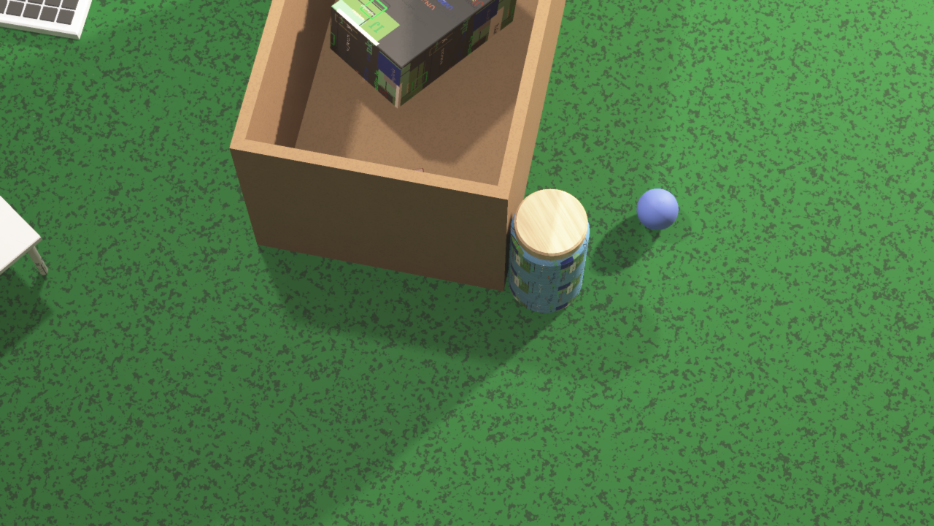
**Question:** please estimate depth for the jar at 548,250
[metres] Answer in JSON.
**Answer:** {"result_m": 1.6}

**Question:** For this image, is the spot at 456,246 less than 3 meters away from the camera? Answer in JSON.
**Answer:** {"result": true}

**Question:** Find the distance between the ball at 657,209 and the camera. [metres] Answer in JSON.
**Answer:** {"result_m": 1.7}

**Question:** please estimate depth for the spot at 465,4
[metres] Answer in JSON.
**Answer:** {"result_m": 1.7}

